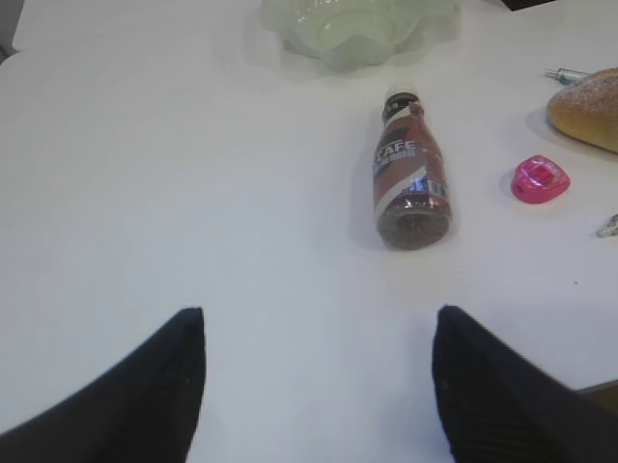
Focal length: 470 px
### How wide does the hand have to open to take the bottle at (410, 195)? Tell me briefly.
The physical width of the bottle at (410, 195) comes out to 5.5 cm.

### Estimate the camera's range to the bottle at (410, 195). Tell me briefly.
The bottle at (410, 195) has a depth from the camera of 34.7 cm.

